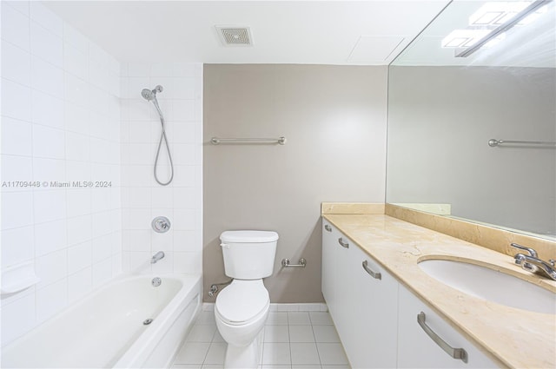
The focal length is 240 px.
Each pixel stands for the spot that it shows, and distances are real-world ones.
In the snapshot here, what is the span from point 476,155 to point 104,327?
98.6 inches

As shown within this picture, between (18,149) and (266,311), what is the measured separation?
1530 millimetres

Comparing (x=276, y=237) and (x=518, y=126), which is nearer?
(x=518, y=126)

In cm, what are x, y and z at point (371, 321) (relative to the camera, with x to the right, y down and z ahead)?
(39, 57, 98)

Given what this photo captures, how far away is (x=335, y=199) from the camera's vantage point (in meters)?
1.96

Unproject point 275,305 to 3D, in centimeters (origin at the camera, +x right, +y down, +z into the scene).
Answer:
(-2, 101, 198)

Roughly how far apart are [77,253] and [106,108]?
105cm

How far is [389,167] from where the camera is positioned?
1938 millimetres

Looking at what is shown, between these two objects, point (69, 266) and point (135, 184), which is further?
point (135, 184)

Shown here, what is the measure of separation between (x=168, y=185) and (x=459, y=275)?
6.34ft

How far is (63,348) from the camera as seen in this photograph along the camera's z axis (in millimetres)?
1342

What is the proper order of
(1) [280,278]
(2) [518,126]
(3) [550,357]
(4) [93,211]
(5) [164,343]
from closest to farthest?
(3) [550,357] → (2) [518,126] → (5) [164,343] → (4) [93,211] → (1) [280,278]

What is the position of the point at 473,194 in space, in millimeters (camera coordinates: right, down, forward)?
(1045, 51, 1270)

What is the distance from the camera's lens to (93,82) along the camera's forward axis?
1654mm

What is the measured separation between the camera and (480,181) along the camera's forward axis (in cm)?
123

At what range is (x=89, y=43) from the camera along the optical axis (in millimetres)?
1615

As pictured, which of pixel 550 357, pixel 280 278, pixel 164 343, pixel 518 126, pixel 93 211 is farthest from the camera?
pixel 280 278

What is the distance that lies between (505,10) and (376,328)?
1.54 meters

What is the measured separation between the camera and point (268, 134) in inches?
76.2

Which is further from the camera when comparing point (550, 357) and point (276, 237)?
point (276, 237)

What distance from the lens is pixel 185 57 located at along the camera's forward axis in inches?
72.0

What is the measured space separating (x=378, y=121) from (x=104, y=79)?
84.1 inches

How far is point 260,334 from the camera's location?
66.1 inches
